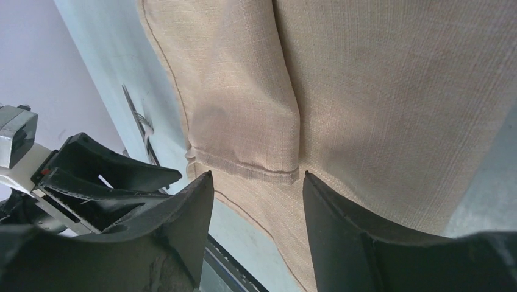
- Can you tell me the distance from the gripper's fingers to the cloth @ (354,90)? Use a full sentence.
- The straight-line distance between the gripper tips and the cloth @ (354,90) is 0.068 m.
